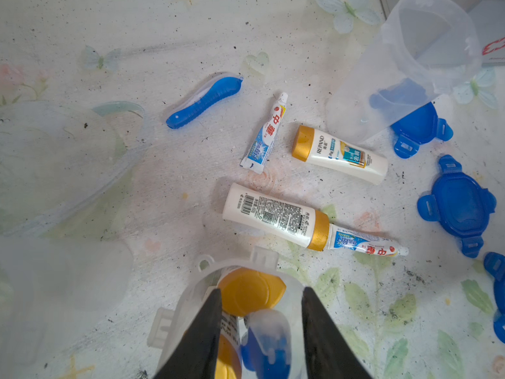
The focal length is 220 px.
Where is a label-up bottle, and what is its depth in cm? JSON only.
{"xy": [340, 155], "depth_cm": 25.9}
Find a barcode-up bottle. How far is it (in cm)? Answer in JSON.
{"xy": [273, 214], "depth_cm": 22.9}
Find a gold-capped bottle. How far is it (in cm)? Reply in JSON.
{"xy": [247, 294], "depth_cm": 12.6}
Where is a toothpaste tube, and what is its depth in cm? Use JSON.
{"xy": [367, 245], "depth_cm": 24.8}
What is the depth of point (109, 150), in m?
0.24
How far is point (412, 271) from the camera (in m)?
0.27
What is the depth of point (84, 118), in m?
0.24
